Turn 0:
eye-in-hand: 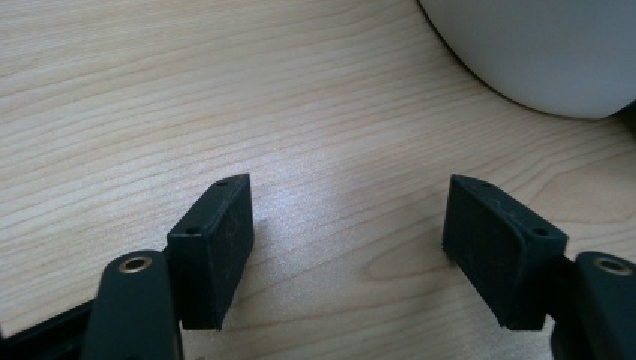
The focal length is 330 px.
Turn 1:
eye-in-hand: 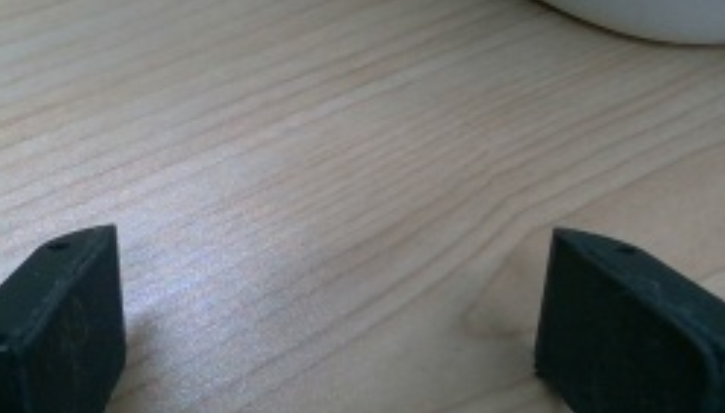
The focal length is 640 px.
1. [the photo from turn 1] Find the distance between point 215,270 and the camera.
110 millimeters.
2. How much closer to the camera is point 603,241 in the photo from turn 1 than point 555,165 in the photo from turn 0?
32 millimeters.
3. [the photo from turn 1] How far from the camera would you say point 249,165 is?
122 millimeters.
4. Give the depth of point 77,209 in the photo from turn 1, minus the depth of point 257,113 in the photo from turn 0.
-20 millimeters.
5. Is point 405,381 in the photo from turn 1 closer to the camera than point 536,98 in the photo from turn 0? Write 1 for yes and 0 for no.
1
